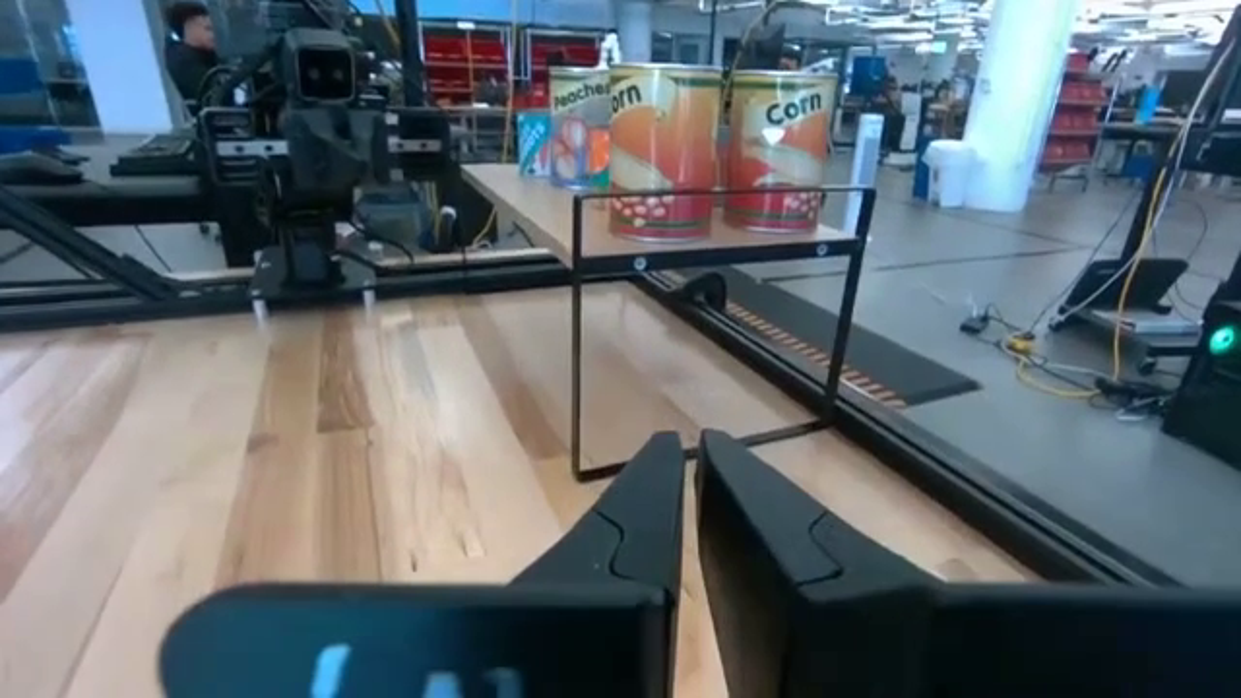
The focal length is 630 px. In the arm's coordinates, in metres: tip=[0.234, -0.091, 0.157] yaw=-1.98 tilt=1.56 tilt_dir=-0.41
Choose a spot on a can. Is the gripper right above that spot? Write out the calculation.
Can: pixel (666, 95)
Where the gripper would land: below the picture
Error right in the picture ≈ 0.011 m
Error up in the picture ≈ 0.288 m
Picture right, in the arm's axes = (cos(yaw), sin(yaw)) = (cos(-1.98), sin(-1.98)) = (-0.398, -0.917)
Picture up, in the arm's axes = (-sin(yaw), cos(yaw)) = (0.917, -0.398)
Move = error right · picture right + error up · picture up = 0.011 · (-0.398, -0.917) + 0.288 · (0.917, -0.398) = (0.260, -0.125) m
Target = tip + move = (0.234, -0.091) + (0.260, -0.125) = (0.494, -0.216) m
Length of the move = √(0.260² + (-0.125)²) = 0.288 m
Lined up (within 0.02 m)? 0.288 ≥ 0.02, so no
